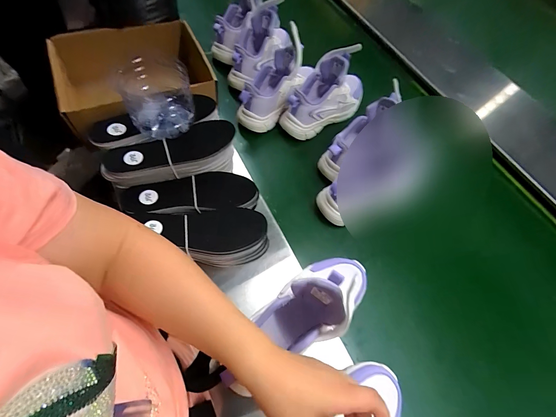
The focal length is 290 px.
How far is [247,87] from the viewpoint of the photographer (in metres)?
0.568

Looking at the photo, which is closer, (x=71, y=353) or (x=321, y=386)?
(x=71, y=353)

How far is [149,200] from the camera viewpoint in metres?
0.456

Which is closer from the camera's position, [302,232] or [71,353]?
[71,353]

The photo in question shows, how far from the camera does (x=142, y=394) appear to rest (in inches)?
9.01

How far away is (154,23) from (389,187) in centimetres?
59.3

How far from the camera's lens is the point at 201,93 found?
527 mm

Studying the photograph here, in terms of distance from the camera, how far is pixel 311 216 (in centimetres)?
56.6

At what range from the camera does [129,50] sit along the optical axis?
0.560 meters

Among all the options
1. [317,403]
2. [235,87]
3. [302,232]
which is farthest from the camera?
[235,87]

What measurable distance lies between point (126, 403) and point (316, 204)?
1.402ft

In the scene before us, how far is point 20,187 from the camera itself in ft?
0.595

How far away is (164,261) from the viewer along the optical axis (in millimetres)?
267

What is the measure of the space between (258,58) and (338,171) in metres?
0.321

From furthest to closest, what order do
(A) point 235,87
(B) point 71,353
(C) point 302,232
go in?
(A) point 235,87 → (C) point 302,232 → (B) point 71,353

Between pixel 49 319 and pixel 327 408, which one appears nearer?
pixel 49 319

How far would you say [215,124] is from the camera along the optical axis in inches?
19.68

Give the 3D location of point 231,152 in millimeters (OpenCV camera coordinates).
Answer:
(-82, -100, 508)

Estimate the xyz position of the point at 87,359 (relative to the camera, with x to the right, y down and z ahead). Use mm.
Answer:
(-105, 83, 158)

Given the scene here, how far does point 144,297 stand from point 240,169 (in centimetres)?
36.5

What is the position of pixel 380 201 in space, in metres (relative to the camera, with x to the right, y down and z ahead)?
(0.204, -0.014, 0.566)

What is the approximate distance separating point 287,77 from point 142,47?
11.61 inches

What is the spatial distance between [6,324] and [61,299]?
3.3cm
